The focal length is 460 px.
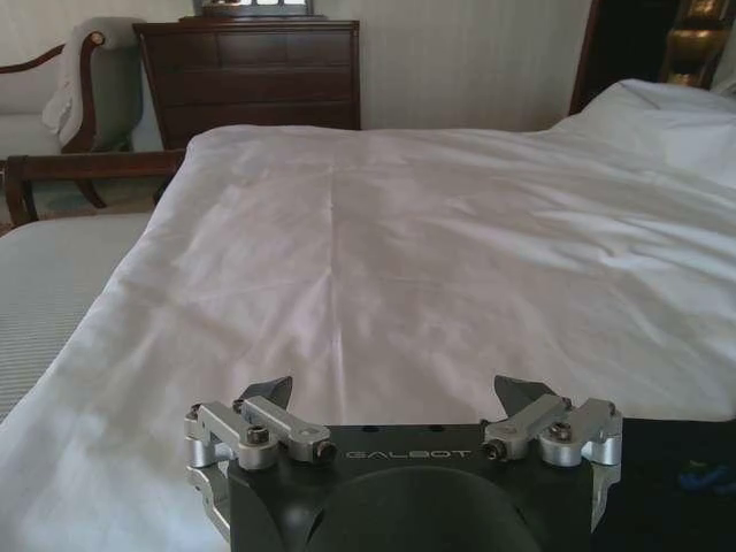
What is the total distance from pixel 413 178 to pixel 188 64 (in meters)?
2.05

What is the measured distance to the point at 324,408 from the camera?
0.36 metres

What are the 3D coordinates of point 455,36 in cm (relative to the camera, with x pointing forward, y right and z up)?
(288.8, 55.4, 158.6)

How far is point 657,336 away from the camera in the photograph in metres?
0.46

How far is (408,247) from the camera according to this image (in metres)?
0.63

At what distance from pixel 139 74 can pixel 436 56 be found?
5.930ft

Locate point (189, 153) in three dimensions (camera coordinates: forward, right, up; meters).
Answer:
(1.106, -0.443, 0.318)

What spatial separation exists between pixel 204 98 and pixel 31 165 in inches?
57.21

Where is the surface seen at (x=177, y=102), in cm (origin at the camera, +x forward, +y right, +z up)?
(244.2, -104.3, 97.9)

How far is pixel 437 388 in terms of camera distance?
0.40 m

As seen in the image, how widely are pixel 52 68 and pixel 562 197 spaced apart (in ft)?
10.04

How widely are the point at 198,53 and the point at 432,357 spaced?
2.48m

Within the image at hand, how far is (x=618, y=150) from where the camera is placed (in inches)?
43.30

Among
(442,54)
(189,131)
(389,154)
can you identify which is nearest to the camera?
(389,154)

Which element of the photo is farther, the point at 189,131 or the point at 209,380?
the point at 189,131

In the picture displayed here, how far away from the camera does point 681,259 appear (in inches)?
22.70

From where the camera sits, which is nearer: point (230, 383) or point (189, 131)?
point (230, 383)

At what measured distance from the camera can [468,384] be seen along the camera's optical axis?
40.0 cm

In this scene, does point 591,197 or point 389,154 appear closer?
point 591,197

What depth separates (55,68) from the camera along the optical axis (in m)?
2.61

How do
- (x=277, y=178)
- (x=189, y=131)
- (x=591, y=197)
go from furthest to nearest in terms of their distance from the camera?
(x=189, y=131) → (x=277, y=178) → (x=591, y=197)

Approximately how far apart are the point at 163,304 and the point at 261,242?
162 mm

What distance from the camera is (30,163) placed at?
46.22 inches
